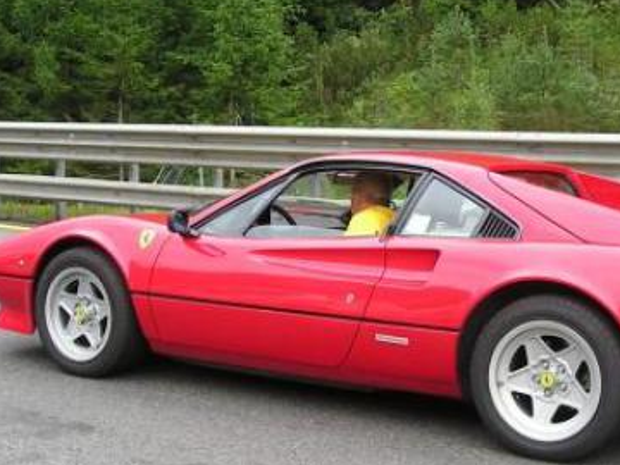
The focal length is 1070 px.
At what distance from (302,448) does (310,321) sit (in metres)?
0.57

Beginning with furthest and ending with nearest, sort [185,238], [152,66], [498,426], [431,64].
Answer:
[152,66] → [431,64] → [185,238] → [498,426]

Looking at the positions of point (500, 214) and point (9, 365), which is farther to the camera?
point (9, 365)

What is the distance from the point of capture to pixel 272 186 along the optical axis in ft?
16.4

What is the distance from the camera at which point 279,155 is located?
1034 centimetres

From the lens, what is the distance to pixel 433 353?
420 centimetres

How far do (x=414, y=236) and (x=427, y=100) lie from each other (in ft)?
49.5

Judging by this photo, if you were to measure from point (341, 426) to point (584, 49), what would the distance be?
19.2 metres

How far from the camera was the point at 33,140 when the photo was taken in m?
12.5

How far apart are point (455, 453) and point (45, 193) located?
858 centimetres

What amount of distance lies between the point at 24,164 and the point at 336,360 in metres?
16.4

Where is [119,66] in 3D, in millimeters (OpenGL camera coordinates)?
(-4469, 3926, -25647)

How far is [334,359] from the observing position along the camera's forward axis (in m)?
4.50

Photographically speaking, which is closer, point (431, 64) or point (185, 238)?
point (185, 238)

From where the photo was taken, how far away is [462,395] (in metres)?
4.24

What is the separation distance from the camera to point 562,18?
26.3 meters

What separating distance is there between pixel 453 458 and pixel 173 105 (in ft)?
78.1

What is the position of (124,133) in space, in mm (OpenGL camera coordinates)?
(-1973, 1062, -11635)

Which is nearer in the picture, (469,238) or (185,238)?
(469,238)

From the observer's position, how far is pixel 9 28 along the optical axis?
27968mm

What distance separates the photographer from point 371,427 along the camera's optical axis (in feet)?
14.7

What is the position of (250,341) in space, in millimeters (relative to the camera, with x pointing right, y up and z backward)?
(-259, -482, -4741)

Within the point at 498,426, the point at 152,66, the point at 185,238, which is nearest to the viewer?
the point at 498,426
